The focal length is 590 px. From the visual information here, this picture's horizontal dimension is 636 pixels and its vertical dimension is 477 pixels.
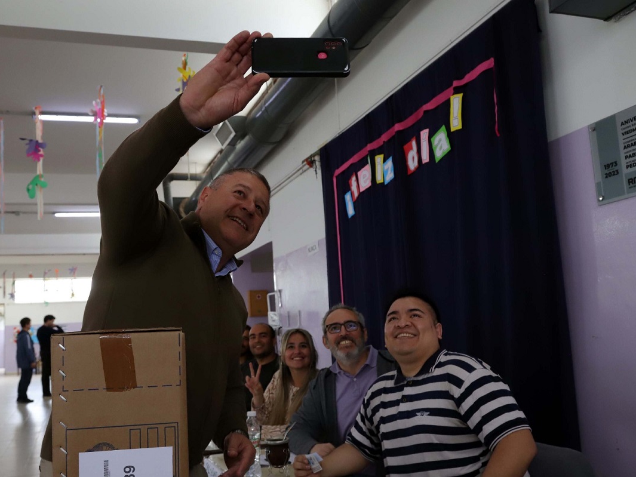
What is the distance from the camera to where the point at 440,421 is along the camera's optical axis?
200 centimetres

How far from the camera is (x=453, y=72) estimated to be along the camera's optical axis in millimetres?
3061

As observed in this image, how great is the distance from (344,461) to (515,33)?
6.53 feet

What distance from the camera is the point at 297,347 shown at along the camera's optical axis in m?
3.77

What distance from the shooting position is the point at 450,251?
122 inches

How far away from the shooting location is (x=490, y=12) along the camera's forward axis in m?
2.87

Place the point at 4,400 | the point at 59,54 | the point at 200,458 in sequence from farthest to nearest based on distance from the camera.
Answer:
the point at 4,400 > the point at 59,54 > the point at 200,458

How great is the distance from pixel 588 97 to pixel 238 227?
1.71 meters

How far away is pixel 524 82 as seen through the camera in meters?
2.58

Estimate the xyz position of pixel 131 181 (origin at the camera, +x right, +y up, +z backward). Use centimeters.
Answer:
(-32, 10, -101)

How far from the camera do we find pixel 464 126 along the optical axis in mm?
2967

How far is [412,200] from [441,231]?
358 mm

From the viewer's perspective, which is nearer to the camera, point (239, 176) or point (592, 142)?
point (239, 176)

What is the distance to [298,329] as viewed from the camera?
153 inches

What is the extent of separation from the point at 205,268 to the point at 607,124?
5.78ft

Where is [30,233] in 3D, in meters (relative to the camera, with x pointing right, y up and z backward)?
(-5.78, 0.10, -11.87)

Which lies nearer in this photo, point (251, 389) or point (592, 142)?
point (592, 142)

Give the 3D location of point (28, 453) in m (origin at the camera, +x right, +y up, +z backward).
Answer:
(-2.71, -2.02, -5.55)

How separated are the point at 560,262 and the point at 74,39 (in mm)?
3427

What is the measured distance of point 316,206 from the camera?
5.32 m

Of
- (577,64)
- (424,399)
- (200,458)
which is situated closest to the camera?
(200,458)

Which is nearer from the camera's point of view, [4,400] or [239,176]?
[239,176]

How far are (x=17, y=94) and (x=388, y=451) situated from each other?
5.58 m
